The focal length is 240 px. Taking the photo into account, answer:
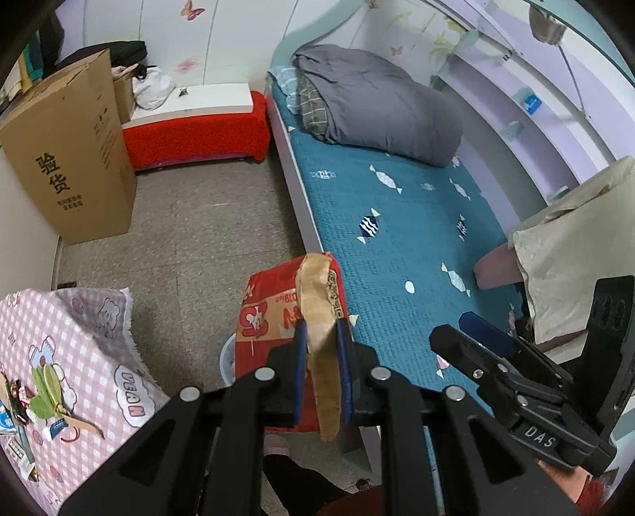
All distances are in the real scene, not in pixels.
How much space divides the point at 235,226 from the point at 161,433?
1183 mm

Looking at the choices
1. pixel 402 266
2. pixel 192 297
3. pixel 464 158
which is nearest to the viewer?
pixel 402 266

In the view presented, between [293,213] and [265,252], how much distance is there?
0.282m

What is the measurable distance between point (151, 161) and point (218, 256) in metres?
0.677

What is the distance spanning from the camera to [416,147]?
3.318 feet

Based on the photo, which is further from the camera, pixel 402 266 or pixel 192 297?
pixel 192 297

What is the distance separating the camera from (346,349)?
0.094 m

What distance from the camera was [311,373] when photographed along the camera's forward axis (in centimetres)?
11.6

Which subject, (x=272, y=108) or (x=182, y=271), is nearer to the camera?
(x=182, y=271)

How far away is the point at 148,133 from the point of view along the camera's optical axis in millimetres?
838

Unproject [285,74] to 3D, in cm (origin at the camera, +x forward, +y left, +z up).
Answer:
(101.6, 18.6, 103.2)

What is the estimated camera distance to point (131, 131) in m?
0.773

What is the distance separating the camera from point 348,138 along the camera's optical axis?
0.915 meters

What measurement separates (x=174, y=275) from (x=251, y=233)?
0.425 metres

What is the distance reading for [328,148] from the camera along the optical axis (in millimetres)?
939

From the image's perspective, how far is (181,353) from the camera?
0.828 m

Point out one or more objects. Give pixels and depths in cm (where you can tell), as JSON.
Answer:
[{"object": "red printed bag", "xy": [270, 313], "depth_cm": 14.8}, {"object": "tall cardboard box", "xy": [71, 158]}, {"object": "red bench", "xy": [198, 134], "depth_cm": 98.9}, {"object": "teal bed", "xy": [397, 237], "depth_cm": 84.0}, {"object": "pink checked cloth", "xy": [59, 317]}]

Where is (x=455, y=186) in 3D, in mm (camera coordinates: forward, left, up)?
(1172, -766, 446)
